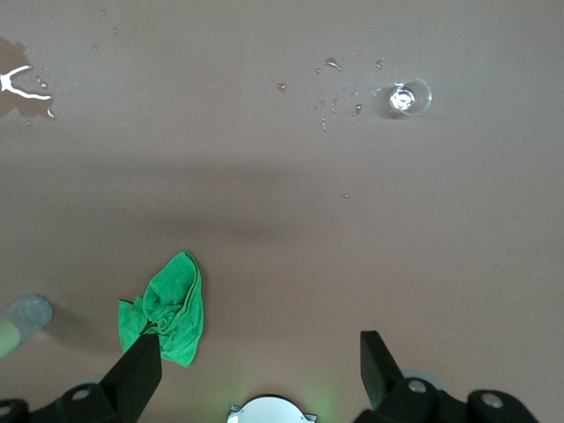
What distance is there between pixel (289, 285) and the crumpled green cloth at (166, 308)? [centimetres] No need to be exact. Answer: 24 cm.
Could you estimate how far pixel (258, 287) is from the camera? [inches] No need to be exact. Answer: 26 in.
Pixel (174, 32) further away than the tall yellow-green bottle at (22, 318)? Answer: No.
